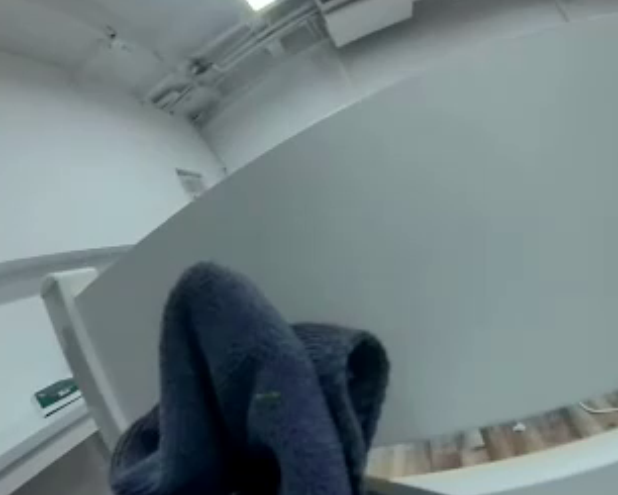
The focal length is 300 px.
> depth check: the spot at (376, 67) vs the spot at (213, 142), which is farther
spot at (213, 142)
> What's the depth of the spot at (79, 471) in this frame in m? Number only.
1.02
> How do the spot at (45, 409) and the spot at (273, 63) compare, which is closer to the camera?
spot at (45, 409)
> From the viewpoint of this shot, is the spot at (257, 97) under 2.2 meters away?
No.
> Camera distance of the spot at (182, 97) in m? Number only.
3.14
